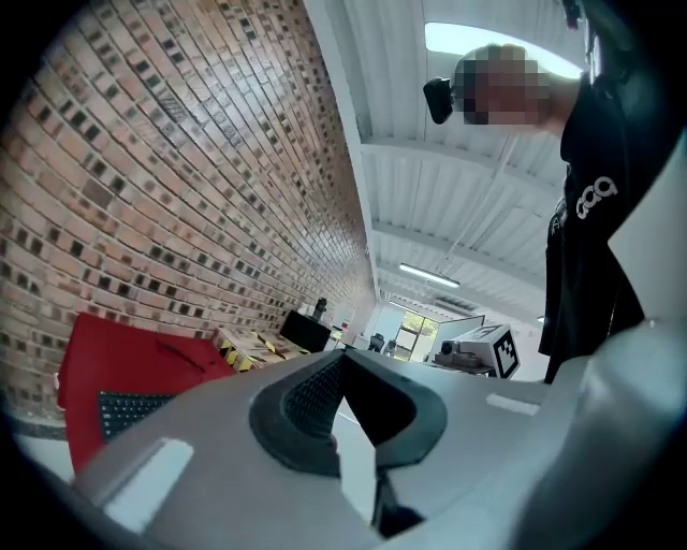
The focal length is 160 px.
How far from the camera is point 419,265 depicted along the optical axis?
3.632m

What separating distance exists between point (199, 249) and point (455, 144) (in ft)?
6.837

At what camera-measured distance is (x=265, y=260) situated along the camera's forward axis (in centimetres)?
93.3

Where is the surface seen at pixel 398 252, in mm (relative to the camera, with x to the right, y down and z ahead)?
(1264, -421, 3525)

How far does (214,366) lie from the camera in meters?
0.514

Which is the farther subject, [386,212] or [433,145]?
[386,212]

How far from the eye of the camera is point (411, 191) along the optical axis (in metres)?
1.922

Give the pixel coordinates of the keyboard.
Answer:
(131, 409)

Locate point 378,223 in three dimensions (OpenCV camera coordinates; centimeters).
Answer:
(65.5, -87.3, 286.2)

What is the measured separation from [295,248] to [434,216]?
2.028 meters

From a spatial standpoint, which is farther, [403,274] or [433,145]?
[403,274]

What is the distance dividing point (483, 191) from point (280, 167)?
201.0 centimetres

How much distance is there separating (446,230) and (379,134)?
1687 millimetres

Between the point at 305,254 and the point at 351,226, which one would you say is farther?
the point at 351,226

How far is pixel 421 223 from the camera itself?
2.405 m

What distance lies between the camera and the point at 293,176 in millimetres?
886

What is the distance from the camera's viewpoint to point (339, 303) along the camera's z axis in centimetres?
248.2

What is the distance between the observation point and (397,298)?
18.089 ft
